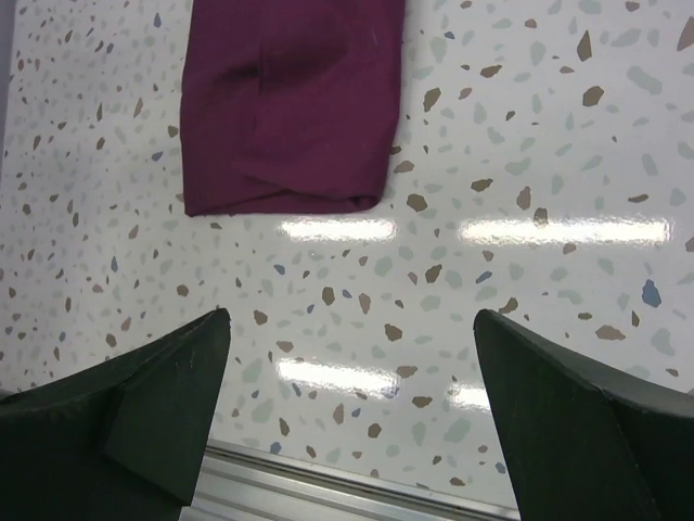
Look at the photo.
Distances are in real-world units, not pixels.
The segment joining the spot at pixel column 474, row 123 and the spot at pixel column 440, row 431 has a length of 28.7 cm.
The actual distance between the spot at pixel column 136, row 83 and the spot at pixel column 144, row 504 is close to 61.2 cm.
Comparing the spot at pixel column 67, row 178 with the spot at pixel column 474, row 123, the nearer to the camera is the spot at pixel column 474, row 123.
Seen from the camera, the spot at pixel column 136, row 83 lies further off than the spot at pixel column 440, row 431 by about 17.3 cm.
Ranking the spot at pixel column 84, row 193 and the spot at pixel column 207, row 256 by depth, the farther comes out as the spot at pixel column 84, row 193.
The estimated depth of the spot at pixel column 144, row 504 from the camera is 8.9 cm.
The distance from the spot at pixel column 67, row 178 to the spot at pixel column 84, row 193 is 4.4 cm.
